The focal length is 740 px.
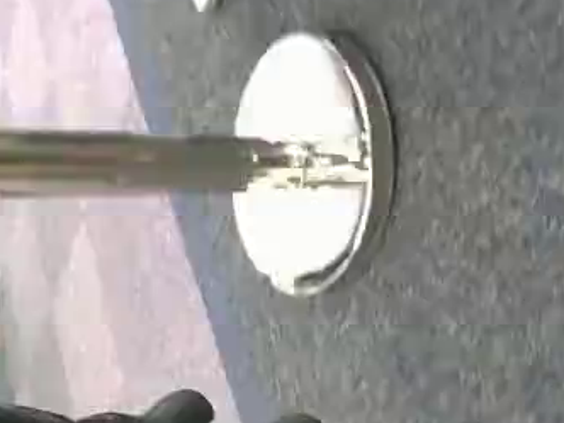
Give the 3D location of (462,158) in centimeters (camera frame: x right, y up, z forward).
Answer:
(17.7, 5.0, 73.5)

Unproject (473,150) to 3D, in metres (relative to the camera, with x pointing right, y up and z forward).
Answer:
(0.184, 0.058, 0.723)

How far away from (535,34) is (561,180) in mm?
130

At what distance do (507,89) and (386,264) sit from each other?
247mm

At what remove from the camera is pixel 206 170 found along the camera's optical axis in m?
0.832

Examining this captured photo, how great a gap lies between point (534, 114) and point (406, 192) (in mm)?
180

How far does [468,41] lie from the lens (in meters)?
0.723

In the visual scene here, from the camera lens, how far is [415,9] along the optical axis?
2.557 ft

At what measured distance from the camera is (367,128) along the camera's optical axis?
81.5 cm

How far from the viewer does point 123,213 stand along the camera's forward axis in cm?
149.3

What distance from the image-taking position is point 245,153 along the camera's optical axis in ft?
2.775

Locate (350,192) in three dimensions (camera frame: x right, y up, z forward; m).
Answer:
(0.078, 0.020, 0.847)

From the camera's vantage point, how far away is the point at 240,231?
103.4 cm

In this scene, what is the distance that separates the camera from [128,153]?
31.51 inches

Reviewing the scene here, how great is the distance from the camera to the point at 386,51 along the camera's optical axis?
0.823m
